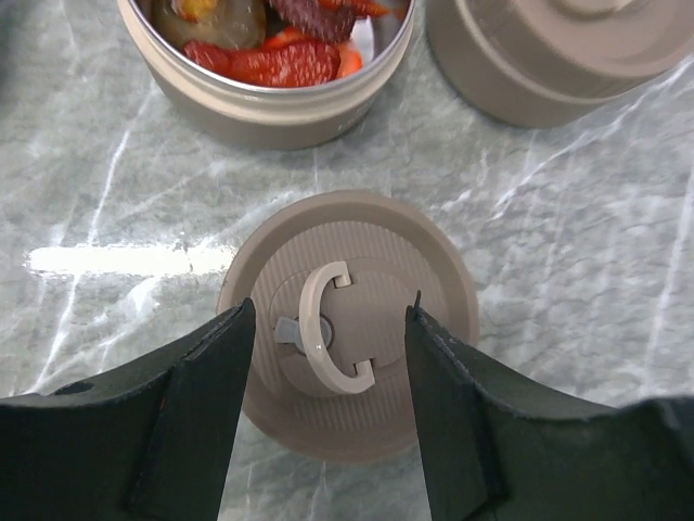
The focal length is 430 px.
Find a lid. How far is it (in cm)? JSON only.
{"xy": [333, 268], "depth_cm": 17.7}
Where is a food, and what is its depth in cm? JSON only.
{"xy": [218, 33], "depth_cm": 17.2}
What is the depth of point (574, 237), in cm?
22.9
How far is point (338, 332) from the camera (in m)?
0.177
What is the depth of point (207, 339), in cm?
10.6
